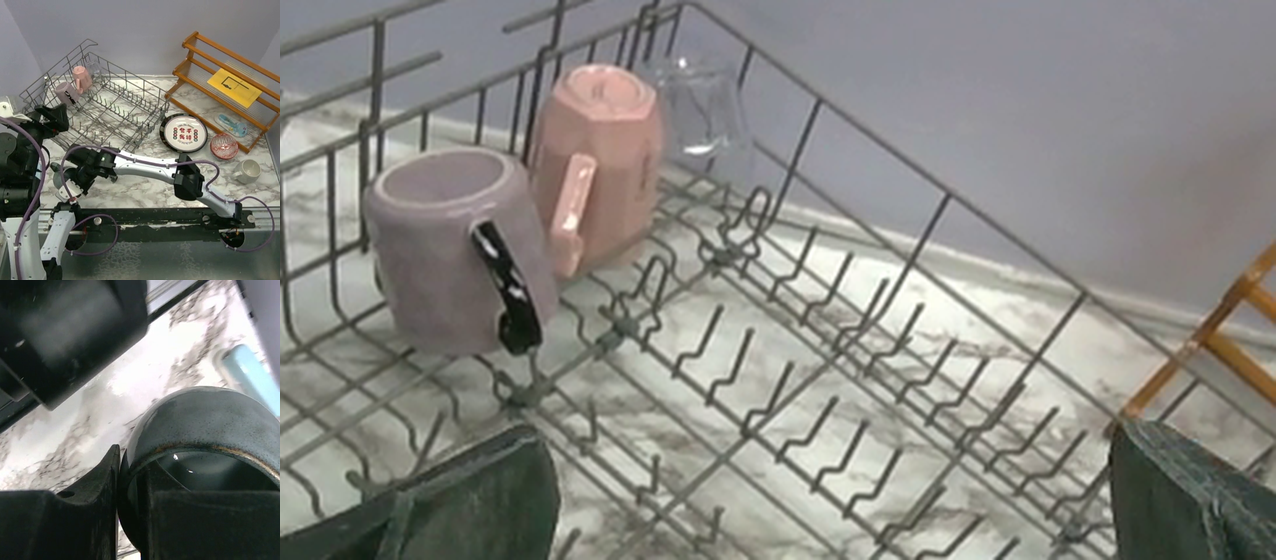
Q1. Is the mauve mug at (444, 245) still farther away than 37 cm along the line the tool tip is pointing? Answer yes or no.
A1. No.

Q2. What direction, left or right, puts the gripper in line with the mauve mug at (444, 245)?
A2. left

